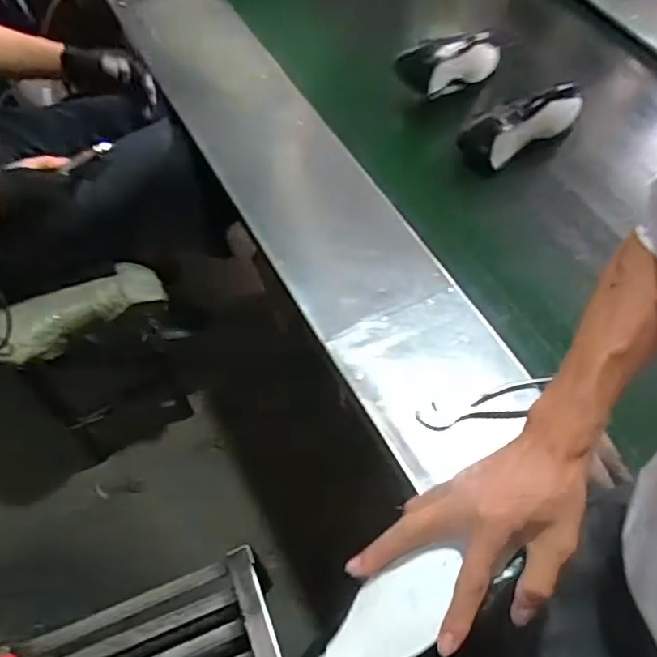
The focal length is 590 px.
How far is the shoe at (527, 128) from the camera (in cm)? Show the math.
Opposite edges: (463, 158), (581, 94)
Physical span across the view ~ 24.9 cm
Apparent span = sqrt((581 - 463)**2 + (158 - 94)**2) = 134 px
Distance from the camera = focal length * physical span / apparent span = 590 * 24.9 / 134 = 109.6 cm
